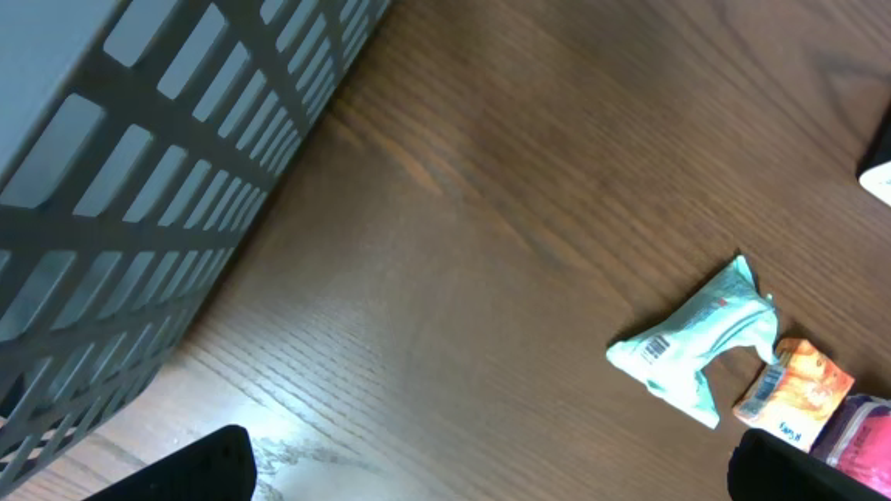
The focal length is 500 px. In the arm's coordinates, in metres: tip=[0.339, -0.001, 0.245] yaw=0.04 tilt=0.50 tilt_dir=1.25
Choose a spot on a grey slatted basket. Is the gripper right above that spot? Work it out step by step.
Grey slatted basket: at (130, 192)
Where the gripper would land: (417, 330)
Gap right in the picture ≈ -0.093 m
Gap up in the picture ≈ 0.059 m
Picture right, in the arm's axes = (cos(yaw), sin(yaw)) = (cos(0.04), sin(0.04)) = (0.999, 0.040)
Picture up, in the arm's axes = (-sin(yaw), cos(yaw)) = (-0.040, 0.999)
Move = gap right × picture right + gap up × picture up = -0.093 × (0.999, 0.040) + 0.059 × (-0.040, 0.999) = (-0.095, 0.055) m
Target = tip + move = (0.339, -0.001) + (-0.095, 0.055) = (0.244, 0.054) m
Distance to move = √((-0.095)² + 0.055²) = 0.110 m
Lined up (within 0.02 m)? 0.110 ≥ 0.02, so no
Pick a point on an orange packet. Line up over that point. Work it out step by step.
Orange packet: at (797, 393)
Where the gripper would land: (417, 330)
Gap right in the picture ≈ 0.269 m
Gap up in the picture ≈ -0.045 m
Picture right, in the arm's axes = (cos(yaw), sin(yaw)) = (cos(0.04), sin(0.04)) = (0.999, 0.040)
Picture up, in the arm's axes = (-sin(yaw), cos(yaw)) = (-0.040, 0.999)
Move = gap right × picture right + gap up × picture up = 0.269 × (0.999, 0.040) + (-0.045) × (-0.040, 0.999) = (0.271, -0.034) m
Target = tip + move = (0.339, -0.001) + (0.271, -0.034) = (0.610, -0.035) m
Distance to move = √(0.271² + (-0.034)²) = 0.273 m
Lined up already (within 0.02 m)? 0.273 ≥ 0.02, so no
